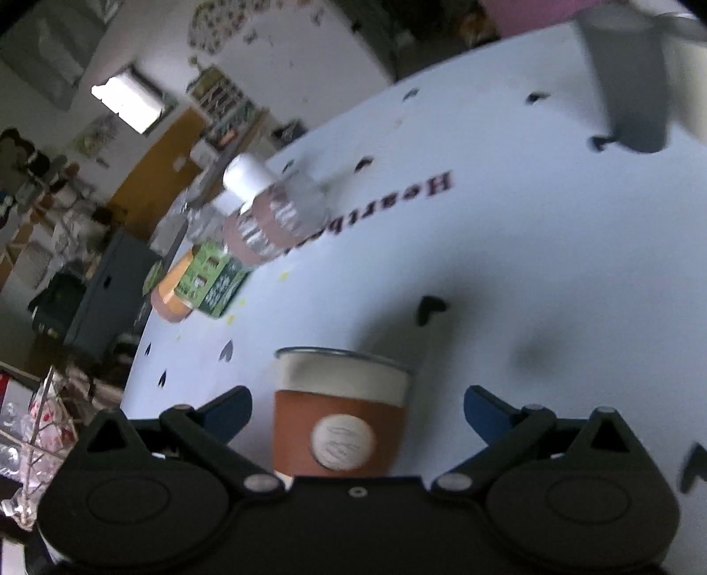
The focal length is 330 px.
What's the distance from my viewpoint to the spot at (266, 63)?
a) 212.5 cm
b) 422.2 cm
a)
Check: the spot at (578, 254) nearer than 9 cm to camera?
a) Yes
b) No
b)
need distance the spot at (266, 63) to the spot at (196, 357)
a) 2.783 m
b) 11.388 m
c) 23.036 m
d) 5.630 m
a)
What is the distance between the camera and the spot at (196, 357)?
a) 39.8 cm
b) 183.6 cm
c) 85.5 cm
a)
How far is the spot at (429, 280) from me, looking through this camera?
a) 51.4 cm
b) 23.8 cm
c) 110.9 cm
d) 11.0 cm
b)
